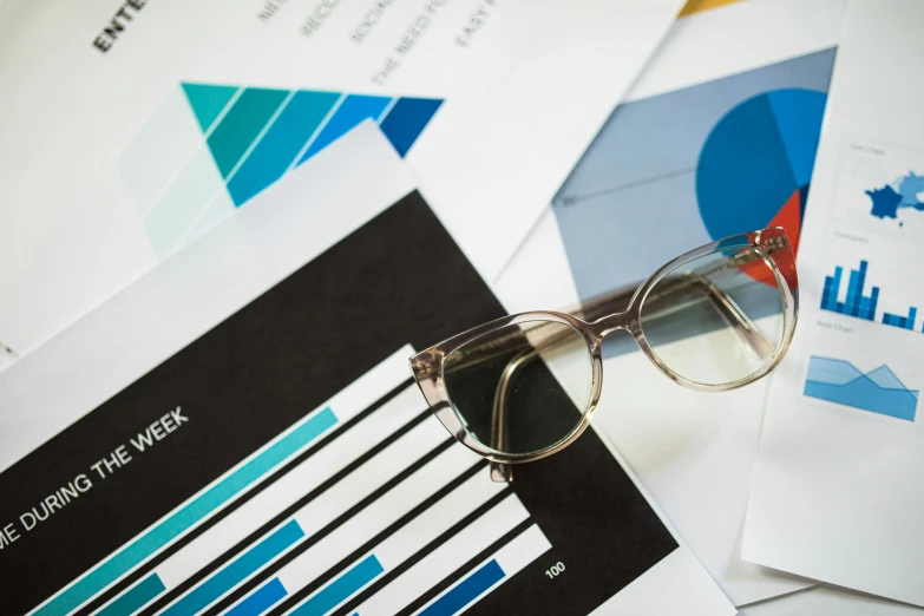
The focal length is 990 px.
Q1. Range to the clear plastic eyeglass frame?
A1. Measured from the camera, the clear plastic eyeglass frame is 36 cm away.

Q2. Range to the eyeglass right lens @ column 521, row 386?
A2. Measured from the camera, the eyeglass right lens @ column 521, row 386 is 36 cm away.

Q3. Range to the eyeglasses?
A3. Measured from the camera, the eyeglasses is 36 cm away.

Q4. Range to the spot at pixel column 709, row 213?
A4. Measured from the camera, the spot at pixel column 709, row 213 is 37 cm away.

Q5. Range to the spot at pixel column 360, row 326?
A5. Measured from the camera, the spot at pixel column 360, row 326 is 36 cm away.

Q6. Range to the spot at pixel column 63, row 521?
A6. Measured from the camera, the spot at pixel column 63, row 521 is 36 cm away.

